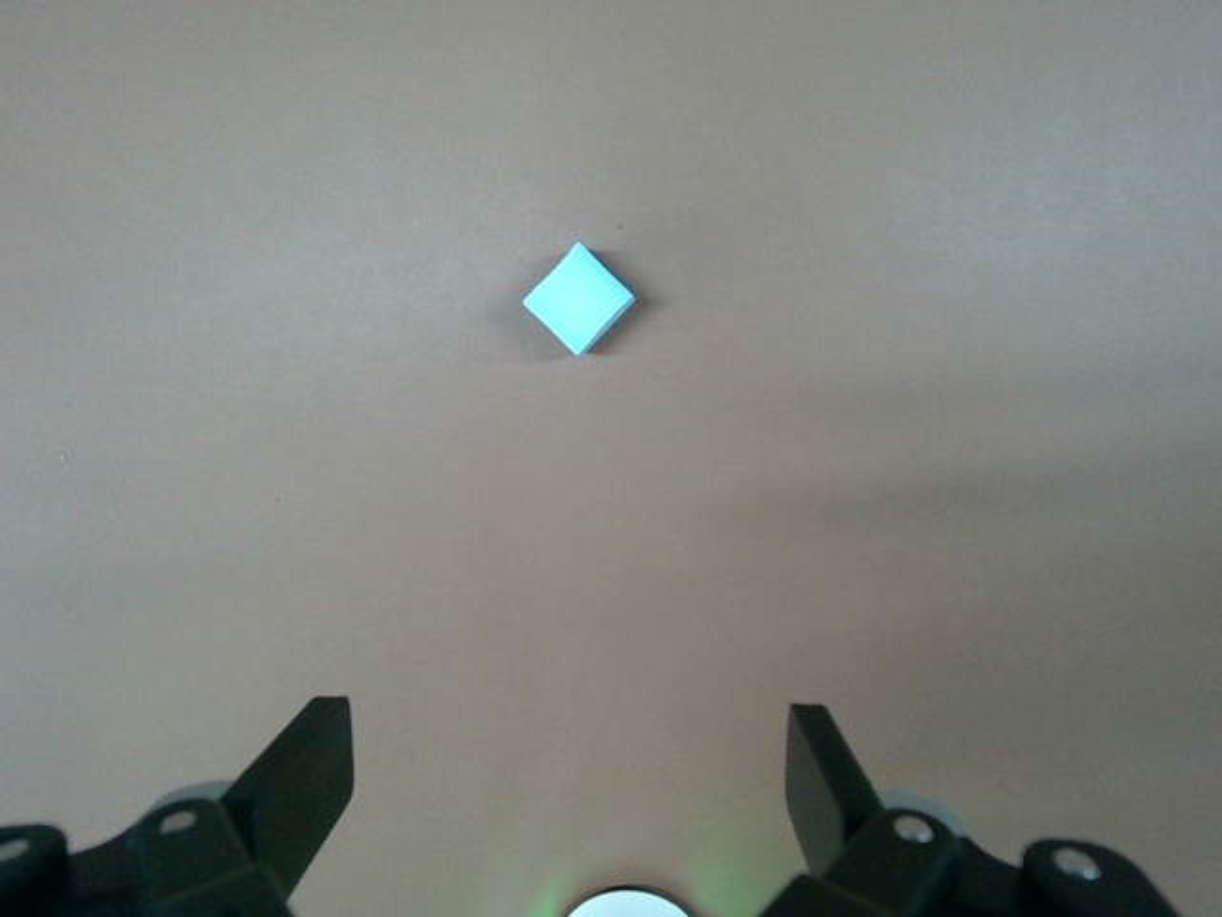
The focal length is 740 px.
Would a ruler show the light blue block at pixel x=579, y=300 as wider than 9 centimeters?
Answer: no
From the camera, how far is the light blue block at pixel x=579, y=300 in centimeters?
Answer: 54.9 centimeters
